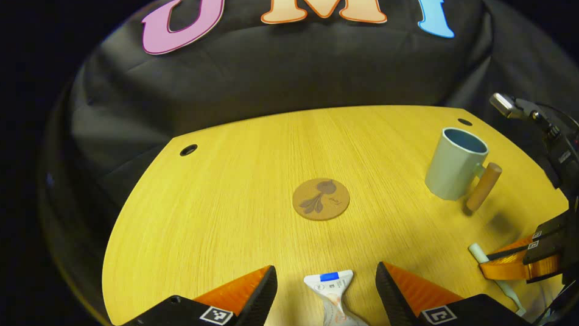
Along the camera's viewing axis, pixel column 372, row 308 is 12.1 centimetres out.
From where the picture was taken, the tan cylindrical wooden handle seen at column 483, row 188 is about 14.0 centimetres away.
The yellow wood-grain desk seen at column 230, row 209 sits deeper in the scene than the blue cap seen at column 330, row 276, by 11.8 centimetres.
The depth of pixel column 311, row 303 is 14.1 centimetres.
